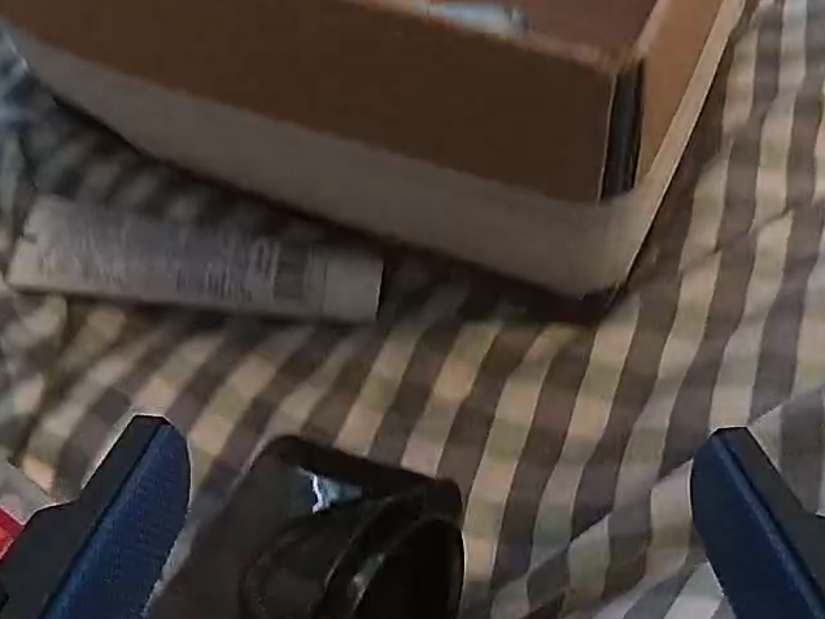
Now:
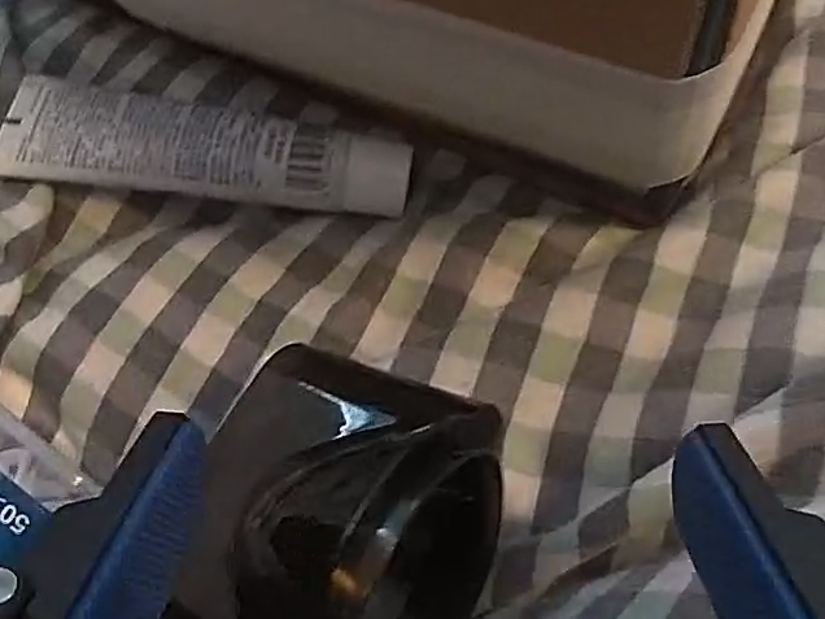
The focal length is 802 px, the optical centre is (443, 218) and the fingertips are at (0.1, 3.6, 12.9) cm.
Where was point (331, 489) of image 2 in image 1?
[316, 549]
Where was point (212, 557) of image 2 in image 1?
[225, 615]
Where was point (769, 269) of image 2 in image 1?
[691, 356]
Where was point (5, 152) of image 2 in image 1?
[24, 266]
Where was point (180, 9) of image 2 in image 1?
[175, 143]
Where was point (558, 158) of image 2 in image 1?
[504, 271]
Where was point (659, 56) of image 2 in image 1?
[578, 189]
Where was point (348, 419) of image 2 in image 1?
[324, 492]
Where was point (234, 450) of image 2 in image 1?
[236, 524]
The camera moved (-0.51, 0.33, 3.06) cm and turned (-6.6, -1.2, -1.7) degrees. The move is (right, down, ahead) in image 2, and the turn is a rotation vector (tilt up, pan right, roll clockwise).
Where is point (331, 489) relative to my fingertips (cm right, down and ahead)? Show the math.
Same point in image 1: (316, 549)
Lens distortion: too large to triangulate
Estimated depth ≈ 12.3 cm
Right of the camera ≈ -1.8 cm
Down from the camera ≈ 4.4 cm
From the fingertips = (right, down, depth) - fingertips = (-1.8, 4.4, 12.3) - (0.1, 3.6, 12.9) = (-1.9, 0.8, -0.6) cm
If I closed now, would that point be between the fingertips? yes
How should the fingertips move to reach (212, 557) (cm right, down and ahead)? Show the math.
Same point in image 1: (225, 615)
Lens distortion: too large to triangulate
Estimated depth ≈ 12.2 cm
Right of the camera ≈ -3.9 cm
Down from the camera ≈ 5.7 cm
From the fingertips = (right, down, depth) - fingertips = (-3.9, 5.7, 12.2) - (0.1, 3.6, 12.9) = (-4.0, 2.1, -0.7) cm
If I closed now, would that point be between the fingertips? maybe
